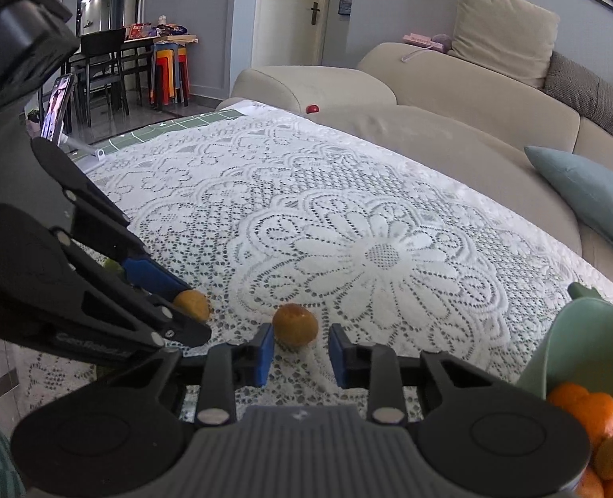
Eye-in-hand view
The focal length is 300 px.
- If I'm looking through this camera, how far away is the beige sofa at <445, 123>?
A) 488mm
B) 755mm
- B
- If I'm looking through this camera, how far away is the surface at <154, 88>?
A) 1490mm
B) 2182mm
- B
- If I'm looking through this camera, how far away is the surface at <318, 236>?
A) 164mm
B) 275mm
- B
